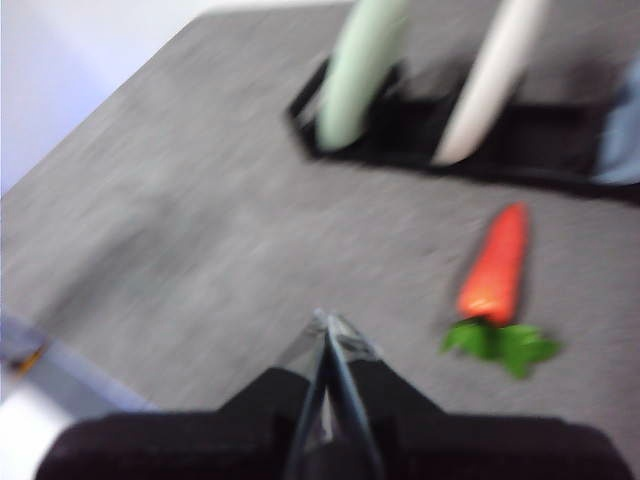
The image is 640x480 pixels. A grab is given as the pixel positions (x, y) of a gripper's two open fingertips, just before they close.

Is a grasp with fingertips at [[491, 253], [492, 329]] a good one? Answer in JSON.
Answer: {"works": false, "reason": "too_narrow"}

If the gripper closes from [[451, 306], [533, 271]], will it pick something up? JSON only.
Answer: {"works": true}

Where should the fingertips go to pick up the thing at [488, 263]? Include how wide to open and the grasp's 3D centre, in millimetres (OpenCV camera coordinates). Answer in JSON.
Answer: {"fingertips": [[466, 270], [532, 287]], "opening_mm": 56, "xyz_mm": [148, 35, 395]}

